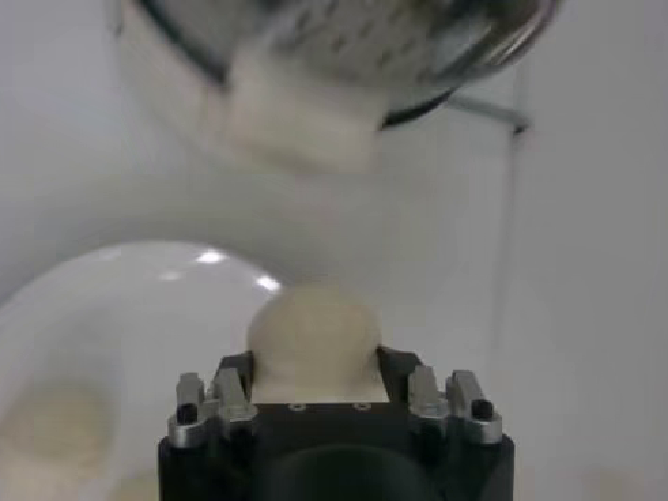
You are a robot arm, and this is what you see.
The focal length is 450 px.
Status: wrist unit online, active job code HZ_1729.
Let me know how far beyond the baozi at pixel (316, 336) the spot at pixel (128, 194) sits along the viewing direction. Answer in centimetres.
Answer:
14.4 cm.
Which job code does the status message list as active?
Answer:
The active job code is HZ_1729.
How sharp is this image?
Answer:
Blurry, especially near the top
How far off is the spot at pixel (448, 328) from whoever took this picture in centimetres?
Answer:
50.0 cm.
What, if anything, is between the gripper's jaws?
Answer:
A pale, rounded item that looks like a bun is between the jaws.
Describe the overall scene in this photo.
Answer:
A black gripper with metal fittings is at the bottom of the view, with a pale, rounded bun-like item between its jaws. A shiny white dish with more pale, rounded items is at the lower left, and a metal container with holes is at the top. They are all on a pale, plain surface.
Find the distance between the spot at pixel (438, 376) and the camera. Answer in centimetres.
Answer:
48.9 cm.
